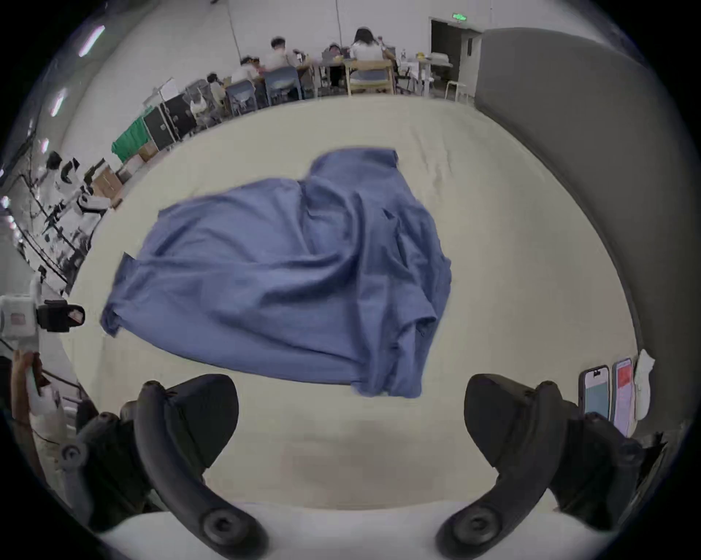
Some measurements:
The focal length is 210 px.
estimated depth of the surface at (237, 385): 18.9 cm
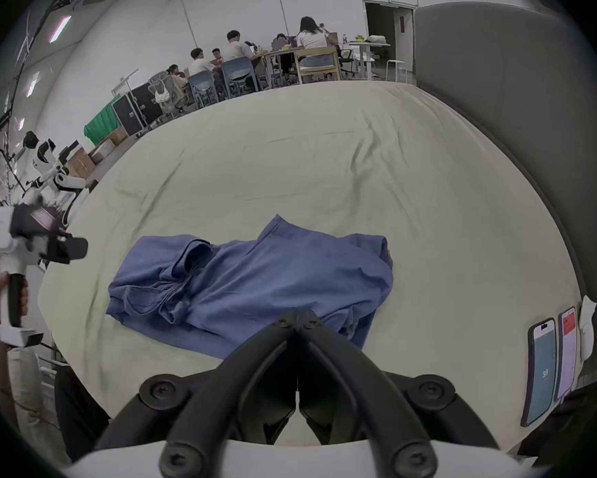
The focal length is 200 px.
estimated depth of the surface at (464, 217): 24.7 cm
